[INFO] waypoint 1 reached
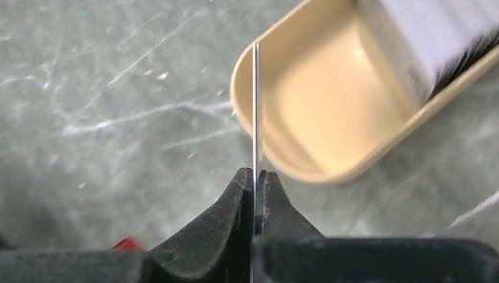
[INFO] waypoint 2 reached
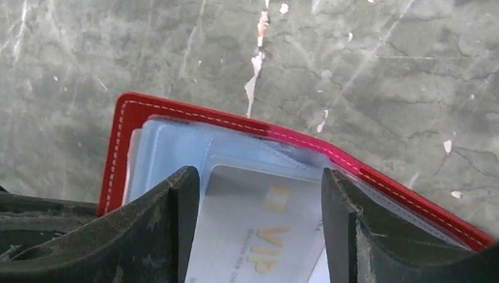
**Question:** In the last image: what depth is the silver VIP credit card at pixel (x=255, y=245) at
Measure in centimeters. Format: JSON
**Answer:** {"answer_cm": 17.3}

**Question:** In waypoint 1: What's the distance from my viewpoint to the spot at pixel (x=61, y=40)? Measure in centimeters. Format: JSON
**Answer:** {"answer_cm": 36.0}

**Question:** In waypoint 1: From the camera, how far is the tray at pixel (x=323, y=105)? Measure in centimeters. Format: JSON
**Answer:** {"answer_cm": 28.3}

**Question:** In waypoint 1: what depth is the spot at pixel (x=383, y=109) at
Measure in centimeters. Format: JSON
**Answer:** {"answer_cm": 27.0}

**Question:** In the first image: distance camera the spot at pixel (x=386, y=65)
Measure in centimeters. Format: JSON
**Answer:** {"answer_cm": 27.3}

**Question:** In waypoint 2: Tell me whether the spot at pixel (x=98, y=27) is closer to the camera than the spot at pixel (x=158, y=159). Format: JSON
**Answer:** {"answer": false}

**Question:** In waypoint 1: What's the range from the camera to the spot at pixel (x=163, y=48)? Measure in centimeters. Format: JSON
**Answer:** {"answer_cm": 33.1}

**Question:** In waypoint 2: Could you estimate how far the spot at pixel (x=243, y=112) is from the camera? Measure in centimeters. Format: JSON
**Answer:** {"answer_cm": 19.2}

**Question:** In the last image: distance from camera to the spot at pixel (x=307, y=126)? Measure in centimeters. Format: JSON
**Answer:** {"answer_cm": 17.4}

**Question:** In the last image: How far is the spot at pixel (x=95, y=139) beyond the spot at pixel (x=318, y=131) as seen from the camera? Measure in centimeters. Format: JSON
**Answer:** {"answer_cm": 9.4}

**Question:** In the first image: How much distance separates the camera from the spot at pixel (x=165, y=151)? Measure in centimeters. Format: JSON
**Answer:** {"answer_cm": 31.1}

